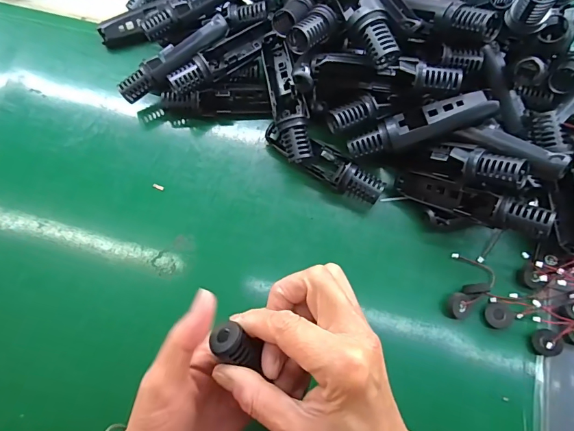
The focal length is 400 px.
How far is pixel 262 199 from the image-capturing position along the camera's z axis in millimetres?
383

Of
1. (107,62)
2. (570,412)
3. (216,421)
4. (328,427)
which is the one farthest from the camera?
(107,62)

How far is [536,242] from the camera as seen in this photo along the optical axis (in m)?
0.371

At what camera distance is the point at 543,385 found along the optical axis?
34.4 cm

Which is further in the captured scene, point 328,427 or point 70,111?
point 70,111

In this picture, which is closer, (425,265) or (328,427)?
(328,427)

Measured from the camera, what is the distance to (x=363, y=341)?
0.770 feet

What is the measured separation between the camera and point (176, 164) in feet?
1.287

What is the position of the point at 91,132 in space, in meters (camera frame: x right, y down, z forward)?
(-0.203, -0.086, 0.401)

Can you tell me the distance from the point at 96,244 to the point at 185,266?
0.087 m

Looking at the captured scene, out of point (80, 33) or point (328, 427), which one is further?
point (80, 33)

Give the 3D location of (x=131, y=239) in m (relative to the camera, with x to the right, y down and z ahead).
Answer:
(-0.146, 0.022, 0.371)

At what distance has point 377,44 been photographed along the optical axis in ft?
1.005

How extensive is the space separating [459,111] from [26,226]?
1.319 ft

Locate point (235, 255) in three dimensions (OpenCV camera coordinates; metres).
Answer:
(-0.048, 0.035, 0.367)

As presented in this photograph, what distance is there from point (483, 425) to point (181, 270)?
0.277m

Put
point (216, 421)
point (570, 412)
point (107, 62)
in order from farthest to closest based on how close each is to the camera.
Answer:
point (107, 62) → point (570, 412) → point (216, 421)

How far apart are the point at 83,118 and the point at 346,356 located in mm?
351

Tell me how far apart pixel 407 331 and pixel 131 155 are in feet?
1.006

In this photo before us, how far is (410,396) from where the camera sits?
1.139ft

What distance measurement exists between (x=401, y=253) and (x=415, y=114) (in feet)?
0.412

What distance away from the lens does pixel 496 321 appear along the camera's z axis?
1.152 ft

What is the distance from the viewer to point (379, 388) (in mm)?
227
